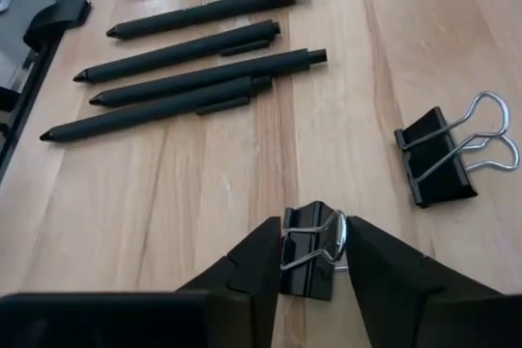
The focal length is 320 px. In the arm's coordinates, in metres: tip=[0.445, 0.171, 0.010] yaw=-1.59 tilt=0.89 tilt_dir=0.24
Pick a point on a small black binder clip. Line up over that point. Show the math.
Small black binder clip: at (309, 260)
Going straight down, the gripper lands at: (312, 228)
Offset right in the image ≈ -0.002 m
Offset up in the image ≈ -0.011 m
Image right, in the arm's axes = (cos(yaw), sin(yaw)) = (cos(-1.59), sin(-1.59)) = (-0.019, -1.000)
Image up, in the arm's axes = (-sin(yaw), cos(yaw)) = (1.000, -0.019)
Move = offset right × image right + offset up × image up = -0.002 × (-0.019, -1.000) + (-0.011) × (1.000, -0.019) = (-0.011, 0.002) m
Target = tip + move = (0.445, 0.171) + (-0.011, 0.002) = (0.434, 0.173) m
Length of the move = √((-0.011)² + 0.002²) = 0.011 m
Lined up to begin with (within 0.02 m)? 0.011 < 0.02, so yes
